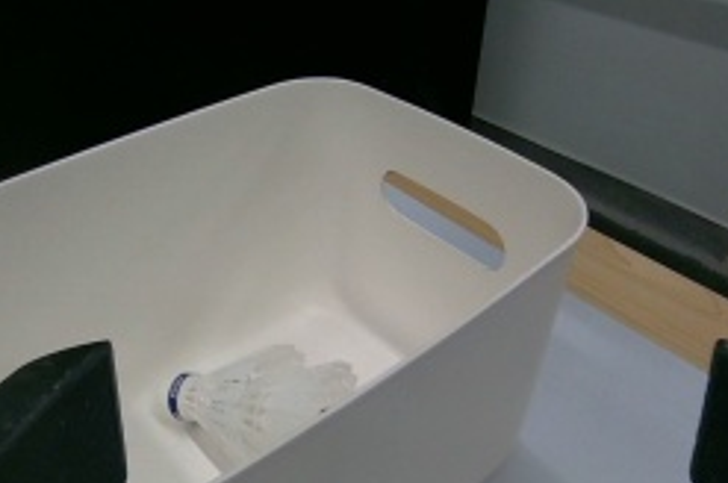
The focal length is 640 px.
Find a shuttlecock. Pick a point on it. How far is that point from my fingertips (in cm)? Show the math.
Where the fingertips would meet: at (403, 363), depth ≈ 11.2 cm
Shuttlecock: at (252, 402), depth ≈ 30.5 cm
Ahead = object depth − fingertip depth = 30.5 − 11.2 = 19.3 cm
Right of the fingertips ≈ -5.7 cm
Down from the fingertips ≈ 3.0 cm
Total distance = √(ahead² + right² + down²) = √(19.3² + (-5.7)² + 3.0²) = 20.3 cm
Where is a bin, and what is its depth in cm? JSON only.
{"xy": [305, 216], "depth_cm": 36.8}
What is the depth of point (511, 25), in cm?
144.7
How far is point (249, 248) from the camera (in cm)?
36.0
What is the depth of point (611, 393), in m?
0.357
